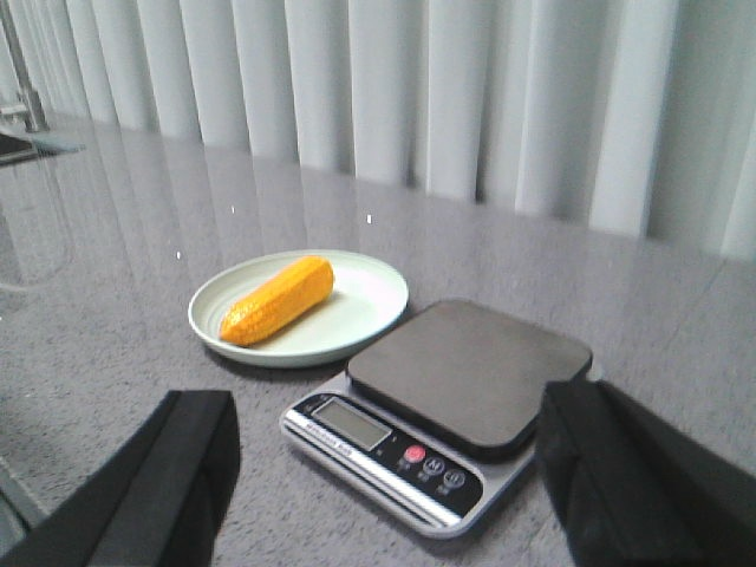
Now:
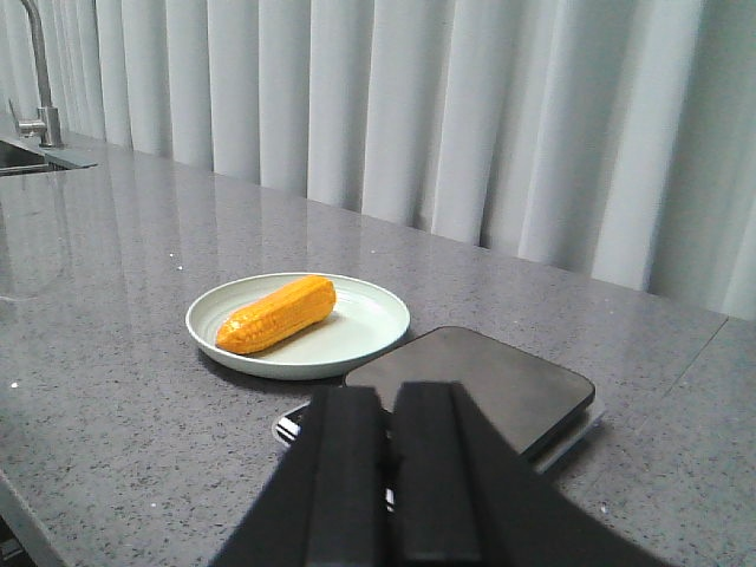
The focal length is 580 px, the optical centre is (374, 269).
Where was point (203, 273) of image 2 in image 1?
[202, 258]
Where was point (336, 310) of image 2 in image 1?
[335, 288]
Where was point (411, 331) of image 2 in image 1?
[411, 304]
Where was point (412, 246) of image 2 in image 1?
[408, 210]
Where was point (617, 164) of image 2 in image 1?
[610, 110]
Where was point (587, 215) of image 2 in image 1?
[583, 164]
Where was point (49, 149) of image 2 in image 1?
[35, 134]
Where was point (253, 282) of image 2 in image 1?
[251, 266]
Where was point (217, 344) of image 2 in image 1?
[221, 337]
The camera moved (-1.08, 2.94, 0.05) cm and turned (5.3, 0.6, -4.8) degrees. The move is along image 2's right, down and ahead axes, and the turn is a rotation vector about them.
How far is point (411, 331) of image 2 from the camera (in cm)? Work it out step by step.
Same point in image 1: (411, 304)
Lens distortion: small
Without the rotation = (411, 304) rotated by (-5.3, -0.6, 4.8) degrees = (400, 361)
Disparity in y = 361 - 331 = 30 px
Pixels from centre = 361 - 269 = 92 px
Depth = (focal length * move down - pixels from centre * move ahead) / disparity = (580 * 2.94 - 92 * 0.05) / 30 = (1705.2 - 4.6) / 30 = 1700.6 / 30 = 56.7 cm
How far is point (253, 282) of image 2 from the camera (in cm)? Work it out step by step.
Same point in image 1: (251, 266)
Lens distortion: small
Without the rotation = (251, 266) rotated by (-5.3, -0.6, 4.8) degrees = (243, 309)
Disparity in y = 309 - 282 = 27 px
Pixels from centre = 309 - 269 = 40 px
Depth = (focal length * move down - pixels from centre * move ahead) / disparity = (580 * 2.94 - 40 * 0.05) / 27 = (1705.2 - 2) / 27 = 1703.2 / 27 = 63.1 cm
